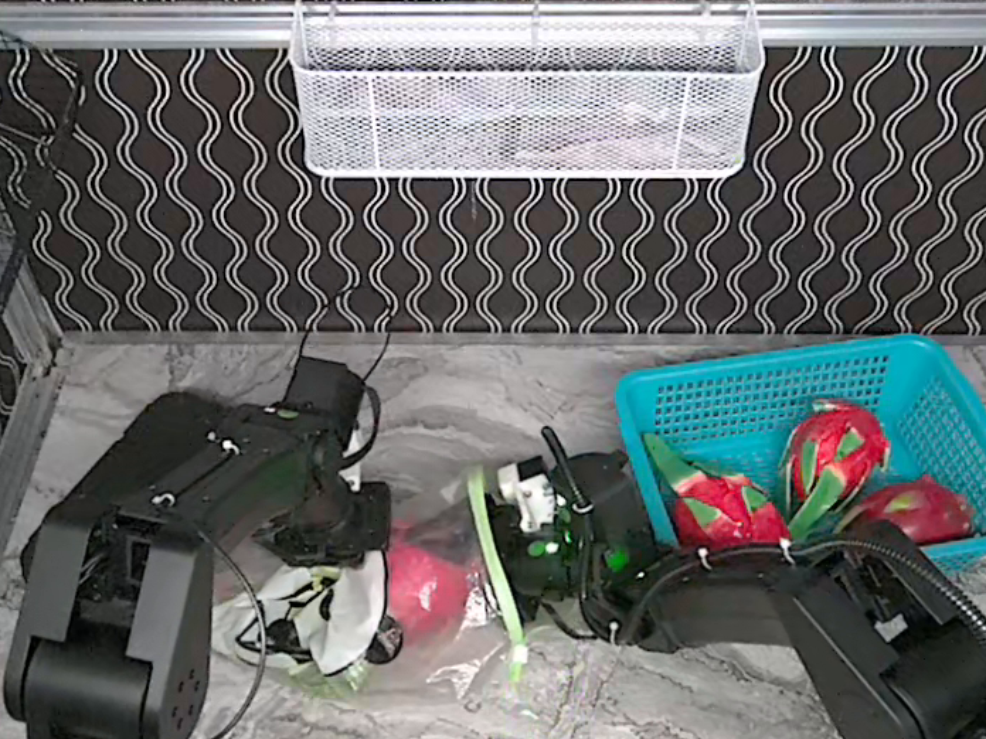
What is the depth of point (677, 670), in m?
0.970
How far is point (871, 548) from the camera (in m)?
0.631
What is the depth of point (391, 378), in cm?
120.1
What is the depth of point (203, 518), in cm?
60.7
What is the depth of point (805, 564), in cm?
64.7
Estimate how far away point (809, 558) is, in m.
0.661
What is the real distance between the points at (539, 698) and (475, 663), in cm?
10.5
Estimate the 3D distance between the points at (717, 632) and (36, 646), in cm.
43.3
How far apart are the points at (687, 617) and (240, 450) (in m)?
0.332
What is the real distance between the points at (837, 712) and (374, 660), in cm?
42.4
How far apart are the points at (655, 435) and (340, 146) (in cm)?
42.3
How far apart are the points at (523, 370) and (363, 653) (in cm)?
42.6
